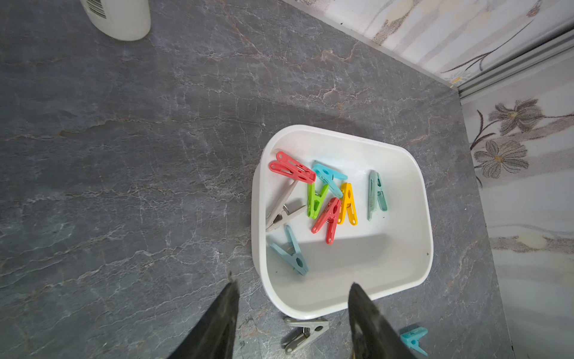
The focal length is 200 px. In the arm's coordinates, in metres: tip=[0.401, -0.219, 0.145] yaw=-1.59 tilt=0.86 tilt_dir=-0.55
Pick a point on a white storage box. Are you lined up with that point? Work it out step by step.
White storage box: at (425, 217)
Going straight down, the gripper lands at: (227, 258)
Error right in the picture ≈ 0.243 m
Error up in the picture ≈ 0.041 m
Picture right, in the arm's axes = (cos(yaw), sin(yaw)) = (cos(-1.59), sin(-1.59)) = (-0.019, -1.000)
Picture up, in the arm's axes = (-sin(yaw), cos(yaw)) = (1.000, -0.019)
Move = error right × picture right + error up × picture up = 0.243 × (-0.019, -1.000) + 0.041 × (1.000, -0.019) = (0.036, -0.244) m
Target = tip + move = (0.401, -0.219) + (0.036, -0.244) = (0.437, -0.463) m
Length of the move = √(0.036² + (-0.244)²) = 0.247 m
Lined up (within 0.02 m)? 0.247 ≥ 0.02, so no
